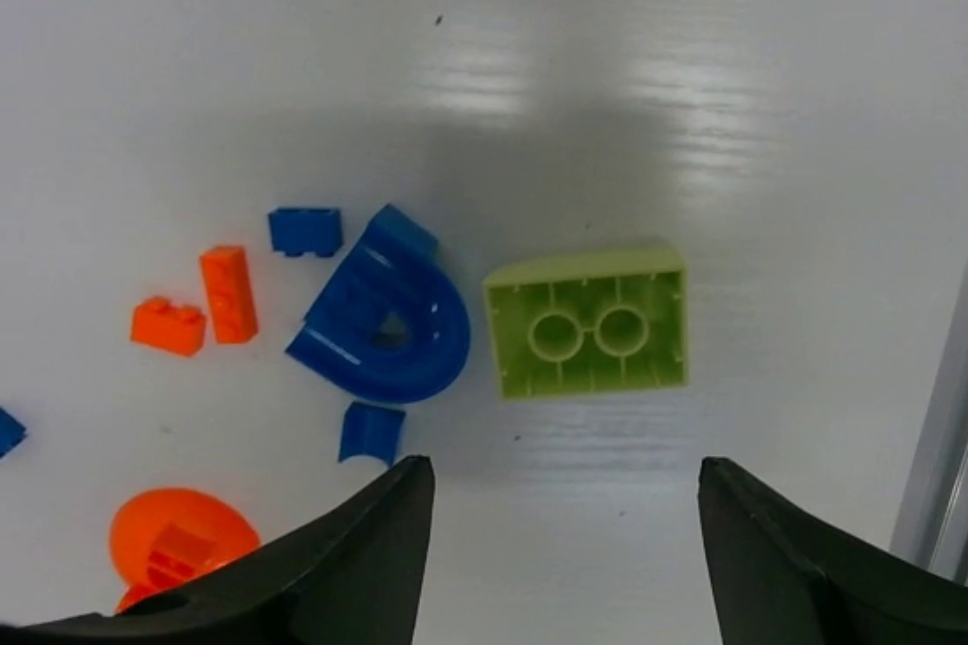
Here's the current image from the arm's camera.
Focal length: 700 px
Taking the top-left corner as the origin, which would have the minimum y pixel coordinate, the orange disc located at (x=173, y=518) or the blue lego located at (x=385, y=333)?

the blue lego

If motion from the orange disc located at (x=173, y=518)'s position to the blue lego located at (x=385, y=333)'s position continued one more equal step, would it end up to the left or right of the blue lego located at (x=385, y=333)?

right

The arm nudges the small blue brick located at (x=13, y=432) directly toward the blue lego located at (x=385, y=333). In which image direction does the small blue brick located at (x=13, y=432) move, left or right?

right

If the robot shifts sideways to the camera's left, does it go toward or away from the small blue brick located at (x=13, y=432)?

toward

